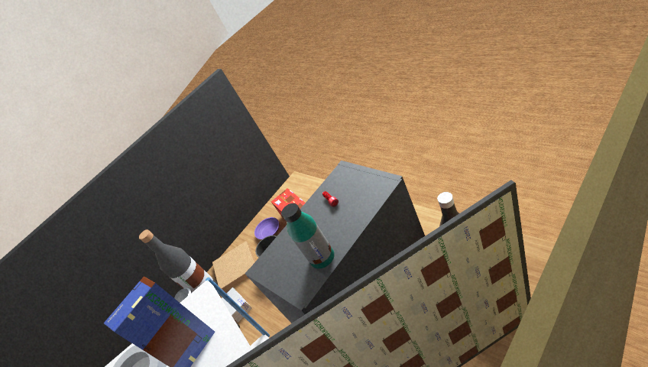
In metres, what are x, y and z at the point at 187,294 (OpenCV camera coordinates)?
(-0.361, 0.294, 1.089)

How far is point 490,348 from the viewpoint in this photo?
834 millimetres

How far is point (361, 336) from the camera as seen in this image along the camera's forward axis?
1.859 ft

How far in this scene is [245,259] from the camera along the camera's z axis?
1257 millimetres

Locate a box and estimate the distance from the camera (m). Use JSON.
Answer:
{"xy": [233, 266], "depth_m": 1.257}

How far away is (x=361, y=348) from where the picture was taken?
0.583 meters

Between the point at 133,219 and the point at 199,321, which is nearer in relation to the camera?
the point at 199,321

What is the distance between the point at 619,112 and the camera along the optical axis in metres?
0.394

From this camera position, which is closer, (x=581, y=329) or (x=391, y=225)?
(x=581, y=329)

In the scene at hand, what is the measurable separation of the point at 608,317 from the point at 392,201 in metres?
0.380

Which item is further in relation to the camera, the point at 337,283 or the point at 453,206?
the point at 453,206

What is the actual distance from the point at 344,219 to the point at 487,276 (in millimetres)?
282

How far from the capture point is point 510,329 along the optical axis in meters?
0.742

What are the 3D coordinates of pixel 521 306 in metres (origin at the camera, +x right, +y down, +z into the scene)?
(0.341, 0.213, 0.710)

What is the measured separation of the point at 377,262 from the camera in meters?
0.813

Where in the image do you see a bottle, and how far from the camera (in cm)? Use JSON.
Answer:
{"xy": [308, 236], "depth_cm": 67.7}

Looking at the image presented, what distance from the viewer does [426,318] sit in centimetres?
60.8

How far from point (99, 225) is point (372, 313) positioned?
2.909ft

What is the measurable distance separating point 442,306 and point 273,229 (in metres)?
0.796
